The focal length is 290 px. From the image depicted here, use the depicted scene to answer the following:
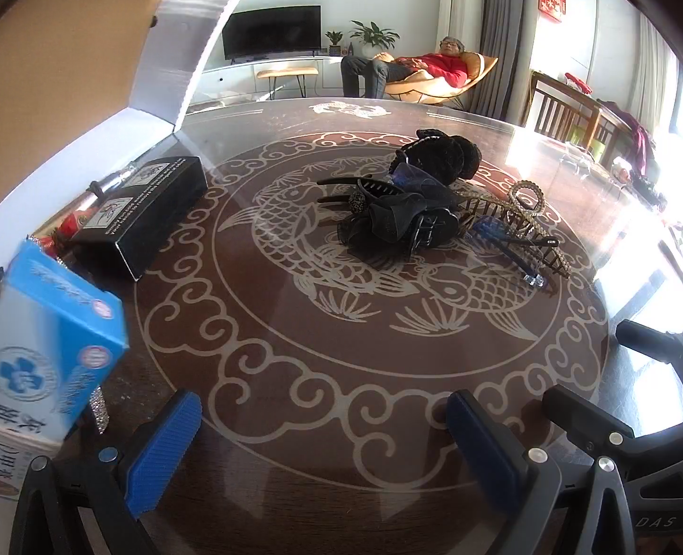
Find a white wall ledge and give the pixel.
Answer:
[107, 142]

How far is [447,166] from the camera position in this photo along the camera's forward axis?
0.652 feet

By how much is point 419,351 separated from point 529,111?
2.542 meters

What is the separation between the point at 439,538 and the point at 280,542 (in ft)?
0.197

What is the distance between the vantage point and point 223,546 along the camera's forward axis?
2.58 inches

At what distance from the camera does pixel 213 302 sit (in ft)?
0.459

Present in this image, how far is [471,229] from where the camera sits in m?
0.190

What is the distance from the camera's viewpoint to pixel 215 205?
19.9 cm

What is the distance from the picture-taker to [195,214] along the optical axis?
0.192 metres

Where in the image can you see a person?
[446,65]

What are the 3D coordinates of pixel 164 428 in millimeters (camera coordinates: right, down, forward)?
(-54, 45, 69)

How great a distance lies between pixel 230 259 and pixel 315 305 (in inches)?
2.38

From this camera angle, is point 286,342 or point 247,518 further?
point 286,342

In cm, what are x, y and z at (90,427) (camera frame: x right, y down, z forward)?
(-12.0, 6.8, 8.6)

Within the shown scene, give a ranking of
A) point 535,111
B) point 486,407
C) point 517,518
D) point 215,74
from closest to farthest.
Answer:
point 517,518 < point 486,407 < point 535,111 < point 215,74

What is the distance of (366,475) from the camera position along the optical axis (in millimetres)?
90

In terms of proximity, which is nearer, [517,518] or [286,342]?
[517,518]

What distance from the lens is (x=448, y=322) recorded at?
13.9 centimetres

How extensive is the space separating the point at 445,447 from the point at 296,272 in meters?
0.113

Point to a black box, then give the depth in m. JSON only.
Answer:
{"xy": [149, 212], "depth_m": 0.147}
